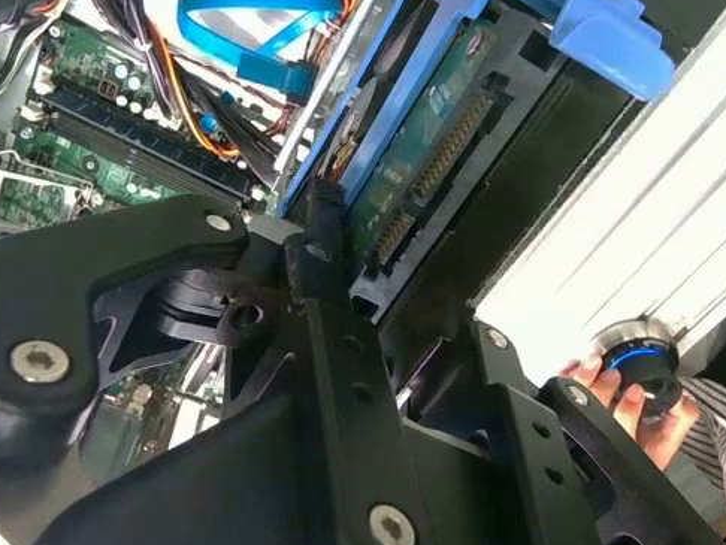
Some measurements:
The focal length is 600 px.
- Along the optical axis, what's the offset from point [366, 381] to point [442, 162], in cm? Roughly is fine. Leave out the unit.
= 4
- I'm checking: point [359, 402] further than 10 cm from the camera? Reply YES or NO.
= NO
- How much distance separates the camera from point [21, 209], in cm? Roughly is fine. Leave out the unit.
= 40
- What's the depth to point [205, 121], in cm? Roughly is fine. Leave out the unit.
= 33
- Please tell me the depth of point [21, 288] as seen from the camera. Answer in cm. Roughly is fine. Leave out the unit.
= 7
